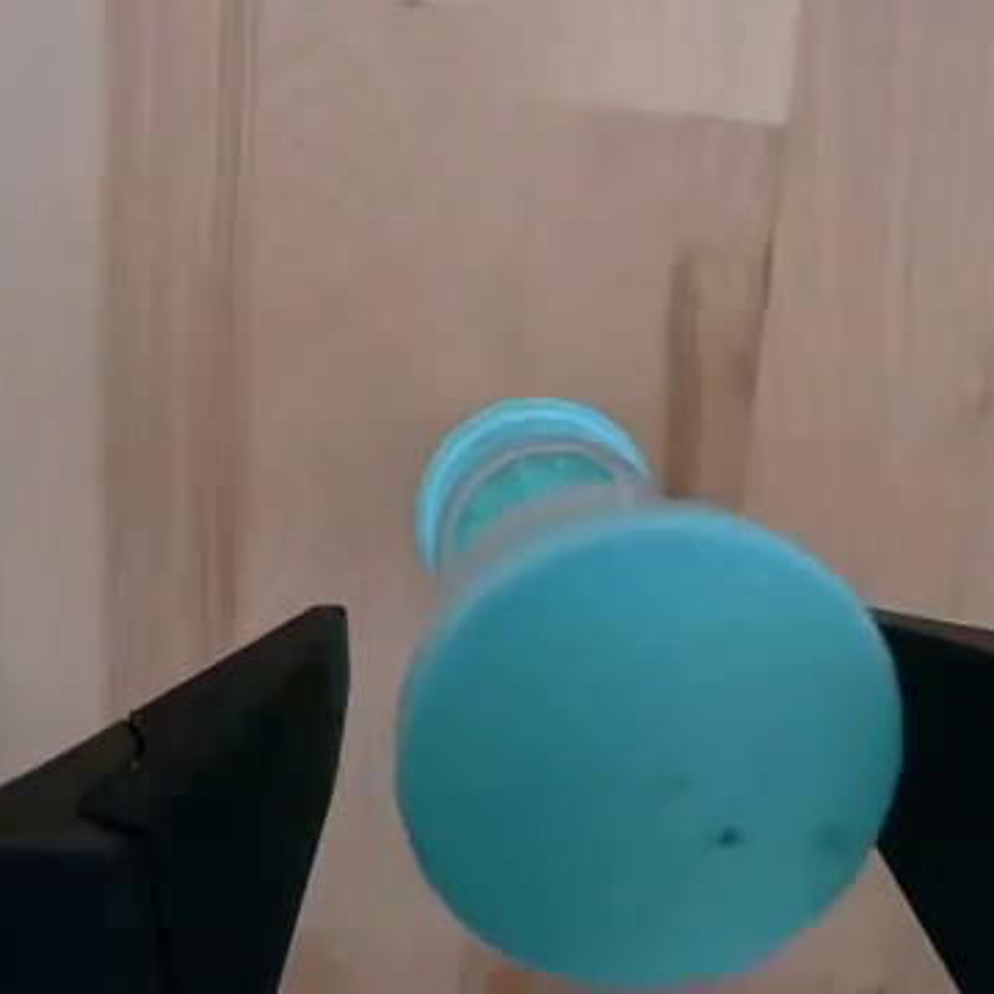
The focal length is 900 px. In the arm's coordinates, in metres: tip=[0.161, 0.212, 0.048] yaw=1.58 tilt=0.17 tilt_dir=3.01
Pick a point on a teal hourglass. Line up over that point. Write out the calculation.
Teal hourglass: pixel (641, 730)
Going straight down, the gripper lands at: (585, 649)
Gap right in the image ≈ -0.001 m
Gap up in the image ≈ 0.008 m, ignoring height (the point only appears below the landing spot because of the viewpoint)
Image right, in the arm's axes = (cos(yaw), sin(yaw)) = (cos(1.58), sin(1.58)) = (-0.009, 1.000)
Image up, in the arm's axes = (-sin(yaw), cos(yaw)) = (-1.000, -0.009)
Move = gap right · image right + gap up · image up = -0.001 · (-0.009, 1.000) + 0.008 · (-1.000, -0.009) = (-0.008, -0.001) m
Target = tip + move = (0.161, 0.212) + (-0.008, -0.001) = (0.153, 0.211) m
Distance to move = √((-0.008)² + (-0.001)²) = 0.008 m
Lined up before the move (within 0.02 m)? 0.008 < 0.02, so yes
